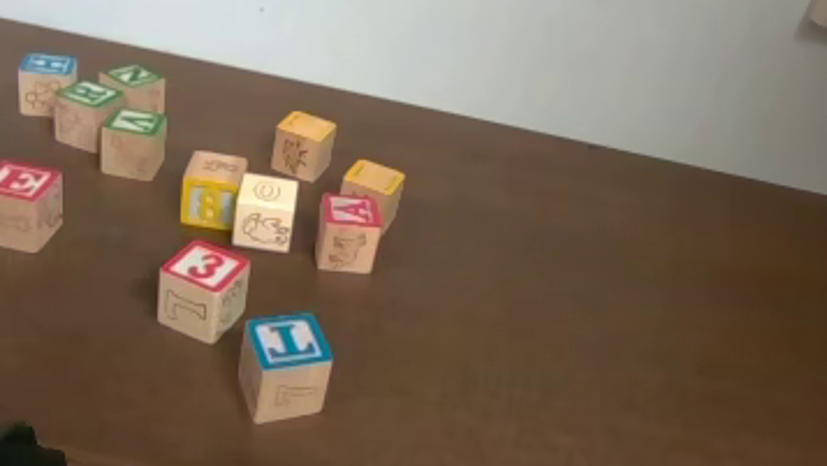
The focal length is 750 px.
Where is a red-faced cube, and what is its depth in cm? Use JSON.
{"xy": [17, 193], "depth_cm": 35.2}
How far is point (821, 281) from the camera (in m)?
0.525
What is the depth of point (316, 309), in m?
0.378
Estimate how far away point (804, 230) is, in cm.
59.2
